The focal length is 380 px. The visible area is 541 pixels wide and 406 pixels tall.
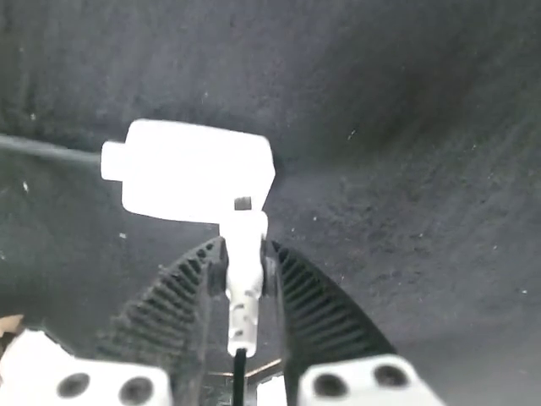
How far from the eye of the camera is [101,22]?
10.9cm

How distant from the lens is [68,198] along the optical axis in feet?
0.507

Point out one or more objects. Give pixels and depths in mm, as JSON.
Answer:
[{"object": "white plug", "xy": [242, 292], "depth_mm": 121}, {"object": "socket", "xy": [190, 178], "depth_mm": 135}]

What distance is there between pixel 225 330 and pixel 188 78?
0.508 ft

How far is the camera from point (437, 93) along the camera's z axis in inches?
4.92

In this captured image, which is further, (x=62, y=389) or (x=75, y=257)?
(x=75, y=257)

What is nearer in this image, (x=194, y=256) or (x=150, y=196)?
(x=194, y=256)

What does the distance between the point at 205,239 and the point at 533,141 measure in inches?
5.26

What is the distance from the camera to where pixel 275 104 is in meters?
0.127

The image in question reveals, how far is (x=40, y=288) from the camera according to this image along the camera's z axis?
0.195 meters

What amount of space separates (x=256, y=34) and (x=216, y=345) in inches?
7.41

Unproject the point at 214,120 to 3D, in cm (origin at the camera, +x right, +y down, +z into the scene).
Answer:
(-1.8, -2.6, 13.1)

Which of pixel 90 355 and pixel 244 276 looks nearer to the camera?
pixel 90 355

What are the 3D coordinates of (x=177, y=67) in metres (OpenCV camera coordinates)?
(-0.027, -0.040, 0.118)

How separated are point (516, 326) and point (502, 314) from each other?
21mm

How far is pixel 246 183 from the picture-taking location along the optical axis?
13.5 centimetres

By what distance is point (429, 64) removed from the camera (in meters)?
0.118

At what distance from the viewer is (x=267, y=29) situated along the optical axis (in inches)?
4.35
